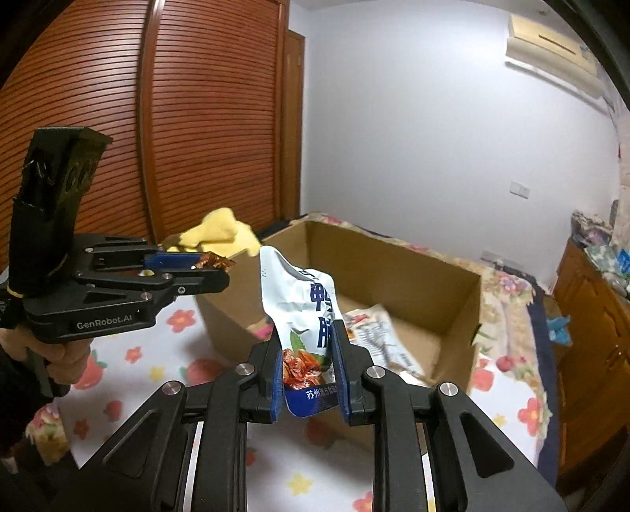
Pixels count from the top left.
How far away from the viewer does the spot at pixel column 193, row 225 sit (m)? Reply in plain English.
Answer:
0.902 m from the camera.
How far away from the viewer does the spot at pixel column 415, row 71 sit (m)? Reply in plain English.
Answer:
1.280 m from the camera.
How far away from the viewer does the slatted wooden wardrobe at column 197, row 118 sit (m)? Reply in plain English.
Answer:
0.737 m from the camera.
